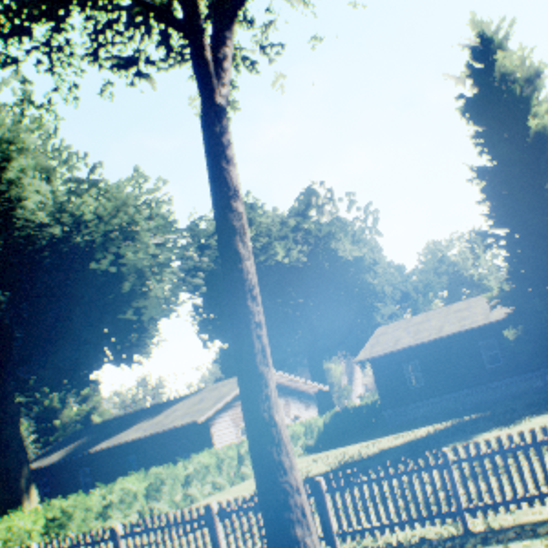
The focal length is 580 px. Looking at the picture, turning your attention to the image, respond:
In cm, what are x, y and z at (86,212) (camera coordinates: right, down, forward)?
(-865, -294, 2989)

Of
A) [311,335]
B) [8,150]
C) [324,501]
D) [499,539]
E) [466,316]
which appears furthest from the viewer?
[311,335]

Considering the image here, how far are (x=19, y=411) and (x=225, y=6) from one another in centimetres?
3256

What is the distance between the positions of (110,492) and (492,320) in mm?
21370

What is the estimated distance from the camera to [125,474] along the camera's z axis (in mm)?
39878

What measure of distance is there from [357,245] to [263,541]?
140 ft

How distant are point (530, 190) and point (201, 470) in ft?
70.0

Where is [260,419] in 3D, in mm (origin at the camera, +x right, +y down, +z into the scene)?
(-153, 2331, 9562)

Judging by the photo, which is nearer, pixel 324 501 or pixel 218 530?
pixel 324 501

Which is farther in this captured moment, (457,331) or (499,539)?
(457,331)

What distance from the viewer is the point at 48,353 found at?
36147 millimetres

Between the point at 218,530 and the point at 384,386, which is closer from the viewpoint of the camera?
the point at 218,530

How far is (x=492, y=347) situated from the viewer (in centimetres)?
4247

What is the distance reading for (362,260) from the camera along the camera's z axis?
51.2 metres

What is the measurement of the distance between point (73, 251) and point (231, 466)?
13342 mm

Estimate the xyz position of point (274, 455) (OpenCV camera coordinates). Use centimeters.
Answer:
(8, 288, 939)

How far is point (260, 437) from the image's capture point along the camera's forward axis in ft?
31.1

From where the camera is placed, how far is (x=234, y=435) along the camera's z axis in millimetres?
36128

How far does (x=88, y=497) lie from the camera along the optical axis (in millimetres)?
22517

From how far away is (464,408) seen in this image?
3367 cm

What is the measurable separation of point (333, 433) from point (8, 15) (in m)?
32.1

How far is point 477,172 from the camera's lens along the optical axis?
98.9 feet

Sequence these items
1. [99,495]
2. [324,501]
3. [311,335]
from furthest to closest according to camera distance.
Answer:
[311,335] → [99,495] → [324,501]
